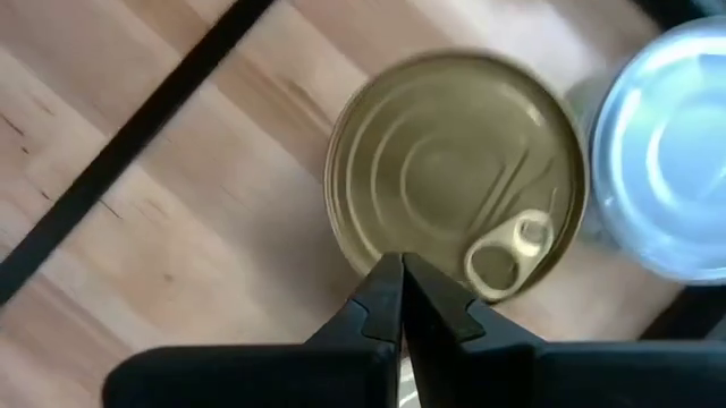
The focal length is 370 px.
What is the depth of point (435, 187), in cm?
12.3
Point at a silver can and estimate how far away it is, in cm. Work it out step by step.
Pixel: (669, 160)
Edge pixels: (658, 37), (658, 273)
Size in the image = 273 − 37 = 236 px
Real size ≈ 8.1 cm
Depth = focal length × real size / size in the image = 370 × 8.1 / 236 = 12.7 cm
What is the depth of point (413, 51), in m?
0.150
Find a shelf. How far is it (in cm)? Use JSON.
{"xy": [137, 149], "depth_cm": 14.6}
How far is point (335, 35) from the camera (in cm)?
14.7
